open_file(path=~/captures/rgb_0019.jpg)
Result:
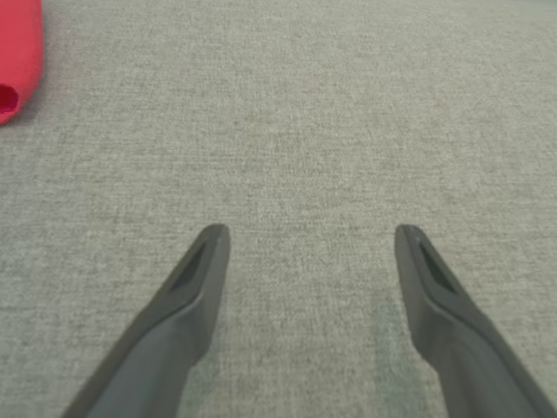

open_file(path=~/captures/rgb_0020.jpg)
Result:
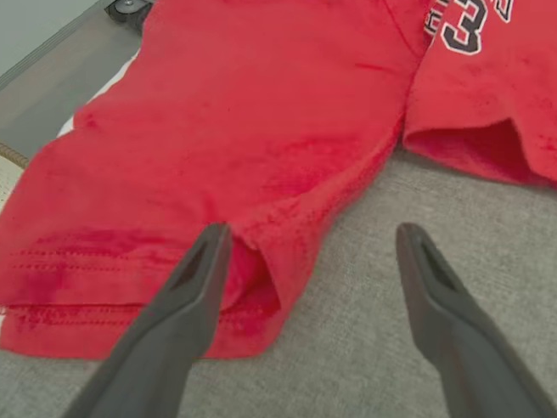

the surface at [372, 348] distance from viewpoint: 5.0 inches.
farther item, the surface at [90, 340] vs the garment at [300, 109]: The garment at [300, 109].
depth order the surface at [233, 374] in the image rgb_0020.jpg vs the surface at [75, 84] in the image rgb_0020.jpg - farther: The surface at [75, 84] in the image rgb_0020.jpg.
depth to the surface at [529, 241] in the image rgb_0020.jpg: 5.4 inches.
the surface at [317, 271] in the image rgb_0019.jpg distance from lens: 4.7 inches.
